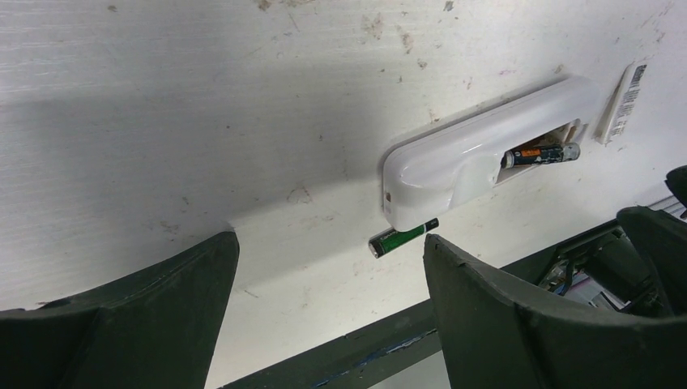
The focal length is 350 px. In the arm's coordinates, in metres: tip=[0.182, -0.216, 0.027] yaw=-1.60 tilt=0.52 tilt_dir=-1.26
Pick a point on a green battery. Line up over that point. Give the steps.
Green battery: pixel (390, 239)
Spot straight below the gripper: (309, 209)
Offset right in the image ~ 0.045 m
Offset up in the image ~ -0.039 m
Image right, in the arm's axes = (cos(yaw), sin(yaw)) = (cos(-1.60), sin(-1.60)) = (-0.029, -1.000)
Image up, in the arm's axes = (-sin(yaw), cos(yaw)) = (1.000, -0.029)
Move = offset right * image right + offset up * image up = 0.045 * (-0.029, -1.000) + (-0.039) * (1.000, -0.029) = (-0.040, -0.044) m
Goal = tip + move = (0.182, -0.216) + (-0.040, -0.044) = (0.142, -0.260) m
Length of the move = sqrt((-0.040)**2 + (-0.044)**2) = 0.059 m
Lined up before moving (within 0.02 m)? 0.059 >= 0.02, so no
